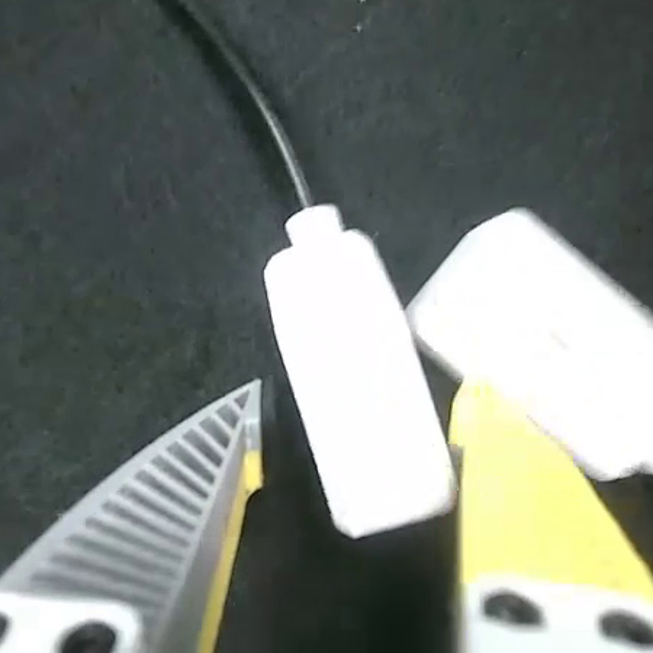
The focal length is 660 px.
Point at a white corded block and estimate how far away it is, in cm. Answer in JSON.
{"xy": [357, 383], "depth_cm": 10.4}
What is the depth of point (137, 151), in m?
0.122
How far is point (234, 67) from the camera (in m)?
0.123
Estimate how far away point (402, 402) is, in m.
0.104
